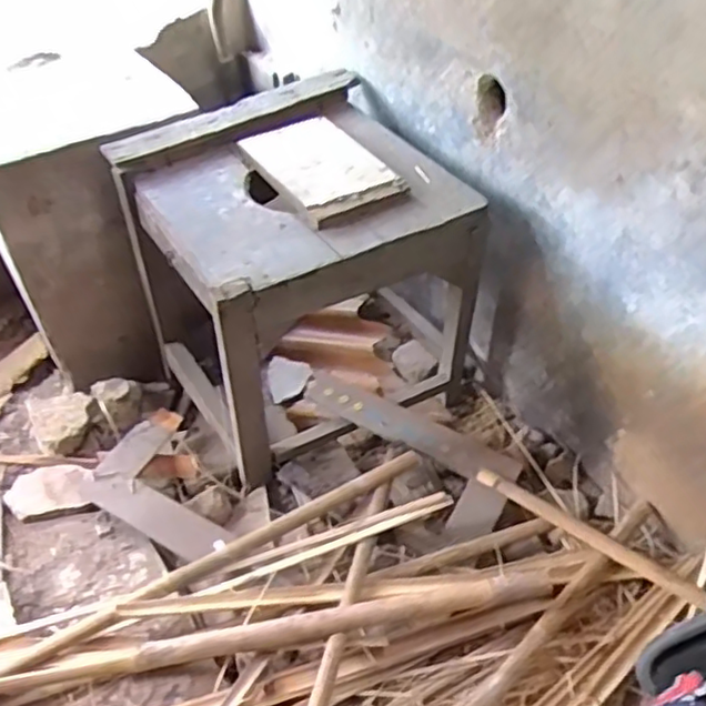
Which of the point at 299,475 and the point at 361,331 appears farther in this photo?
the point at 361,331

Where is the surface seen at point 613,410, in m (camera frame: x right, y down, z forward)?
(0.392, 0.086, 1.100)

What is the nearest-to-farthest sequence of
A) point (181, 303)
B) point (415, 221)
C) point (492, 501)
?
point (415, 221) < point (492, 501) < point (181, 303)

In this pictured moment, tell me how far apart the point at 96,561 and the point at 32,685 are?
8.22 inches

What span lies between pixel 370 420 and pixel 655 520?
46.9 cm

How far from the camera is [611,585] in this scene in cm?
103.6

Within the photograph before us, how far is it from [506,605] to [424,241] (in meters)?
0.52

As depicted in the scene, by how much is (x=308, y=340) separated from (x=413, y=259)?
462 mm

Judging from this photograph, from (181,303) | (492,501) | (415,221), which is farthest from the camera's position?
(181,303)

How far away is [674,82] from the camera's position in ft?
2.61

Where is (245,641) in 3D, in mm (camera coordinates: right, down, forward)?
(-138, 372, 944)

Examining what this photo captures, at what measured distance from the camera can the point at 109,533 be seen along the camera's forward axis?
3.737 ft

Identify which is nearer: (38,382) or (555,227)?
(555,227)

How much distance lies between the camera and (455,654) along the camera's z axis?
99.3 centimetres

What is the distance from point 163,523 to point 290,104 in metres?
0.71

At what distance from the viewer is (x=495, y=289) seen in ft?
3.99

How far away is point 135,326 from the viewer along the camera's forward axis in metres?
1.35

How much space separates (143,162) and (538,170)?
584 millimetres

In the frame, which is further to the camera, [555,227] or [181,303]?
[181,303]

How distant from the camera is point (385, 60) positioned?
127.1cm

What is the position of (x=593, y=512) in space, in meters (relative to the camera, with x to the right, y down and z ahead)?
(0.378, 0.251, 1.152)

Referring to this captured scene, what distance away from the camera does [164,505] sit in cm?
115.8

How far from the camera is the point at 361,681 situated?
961 millimetres
